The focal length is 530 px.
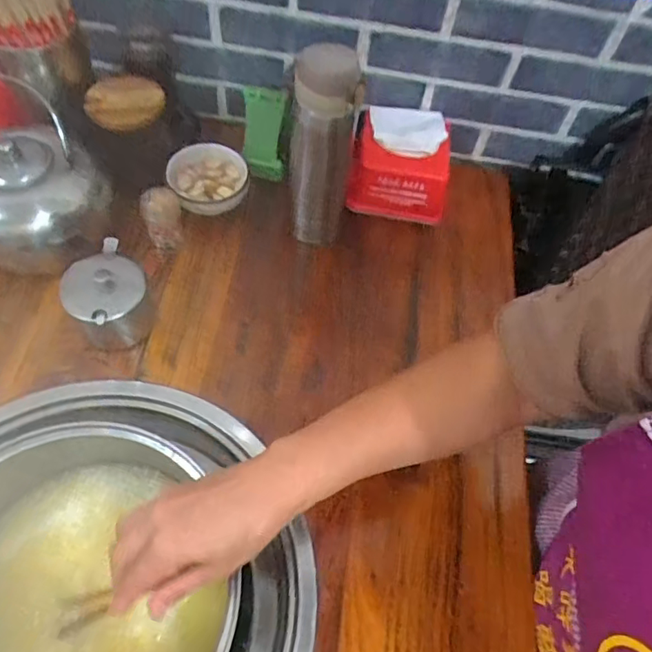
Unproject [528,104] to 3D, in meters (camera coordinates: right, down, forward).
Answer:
(0.255, -0.279, 0.675)

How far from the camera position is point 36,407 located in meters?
0.515

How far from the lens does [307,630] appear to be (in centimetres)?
44.4

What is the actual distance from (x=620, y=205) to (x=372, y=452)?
59.9cm

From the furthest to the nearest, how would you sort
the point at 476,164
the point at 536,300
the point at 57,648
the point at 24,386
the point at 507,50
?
the point at 476,164 > the point at 507,50 > the point at 24,386 > the point at 57,648 > the point at 536,300

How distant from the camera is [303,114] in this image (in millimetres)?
502

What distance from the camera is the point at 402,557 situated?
483 mm

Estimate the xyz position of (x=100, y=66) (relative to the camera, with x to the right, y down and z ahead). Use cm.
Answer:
(-27.6, -31.7, 65.9)

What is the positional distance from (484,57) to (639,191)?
295 millimetres

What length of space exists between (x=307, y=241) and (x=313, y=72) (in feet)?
0.719

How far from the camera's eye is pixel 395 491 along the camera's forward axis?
0.503m

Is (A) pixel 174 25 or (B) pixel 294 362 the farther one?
(A) pixel 174 25

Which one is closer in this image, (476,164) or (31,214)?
(31,214)

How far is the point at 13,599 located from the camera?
17.83 inches

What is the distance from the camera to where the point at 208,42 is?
64.1 cm

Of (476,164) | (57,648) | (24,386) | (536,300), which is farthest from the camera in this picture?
(476,164)

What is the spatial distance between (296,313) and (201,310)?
4.17 inches

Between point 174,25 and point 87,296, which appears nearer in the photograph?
point 87,296

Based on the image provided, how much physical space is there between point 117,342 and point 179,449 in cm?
17.1

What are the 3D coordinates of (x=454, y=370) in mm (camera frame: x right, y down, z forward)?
(90, 31, 374)

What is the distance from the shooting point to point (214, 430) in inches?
20.97

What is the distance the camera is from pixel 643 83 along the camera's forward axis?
25.45 inches

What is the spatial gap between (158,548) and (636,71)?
0.715 metres
